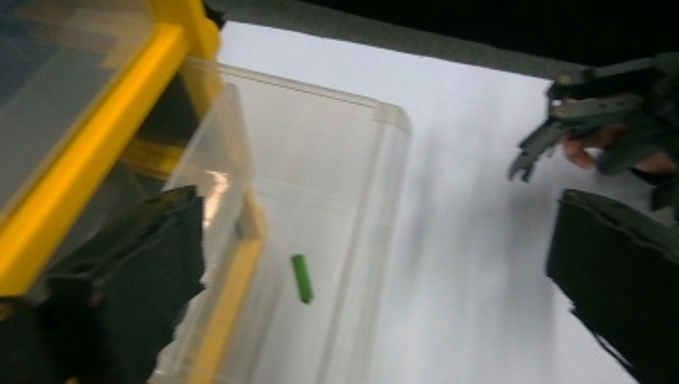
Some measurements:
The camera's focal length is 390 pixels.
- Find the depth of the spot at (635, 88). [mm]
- Maybe 241 millimetres.
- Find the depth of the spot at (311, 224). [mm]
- Maybe 248 millimetres.
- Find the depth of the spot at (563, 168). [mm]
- Maybe 395 millimetres.
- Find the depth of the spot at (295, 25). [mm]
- Maybe 1338 millimetres.
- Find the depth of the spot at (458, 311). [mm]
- Maybe 313 millimetres.
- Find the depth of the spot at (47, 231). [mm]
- Maybe 109 millimetres.
